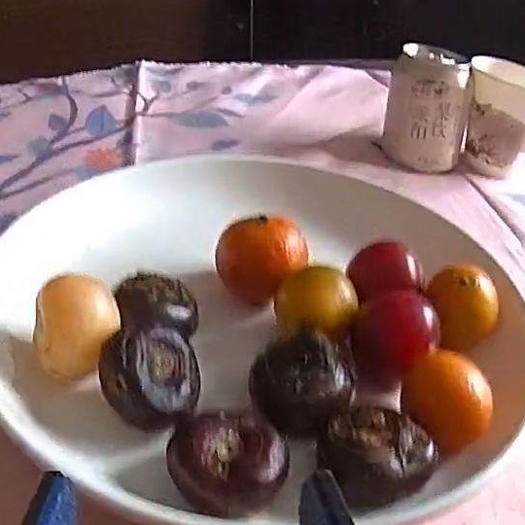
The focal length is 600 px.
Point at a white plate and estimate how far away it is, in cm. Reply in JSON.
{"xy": [157, 216], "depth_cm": 33.3}
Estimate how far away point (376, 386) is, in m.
0.244
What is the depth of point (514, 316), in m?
0.249
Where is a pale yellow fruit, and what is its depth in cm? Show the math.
Location: (76, 308)
Edge pixels: (72, 381), (81, 274)
Span in the image = sqrt((81 - 72)^2 + (381 - 274)^2) = 107 px
True span: about 4.1 cm
Depth = focal length * true span / span in the image = 600 * 4.1 / 107 = 23.0 cm
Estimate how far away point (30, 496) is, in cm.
21.4
